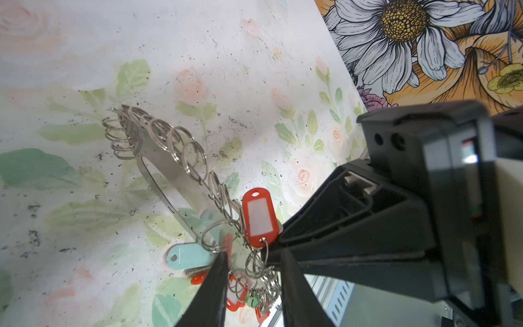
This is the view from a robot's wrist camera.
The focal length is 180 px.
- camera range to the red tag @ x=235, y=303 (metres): 0.21
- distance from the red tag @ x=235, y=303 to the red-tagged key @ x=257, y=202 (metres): 0.15
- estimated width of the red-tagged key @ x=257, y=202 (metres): 0.02
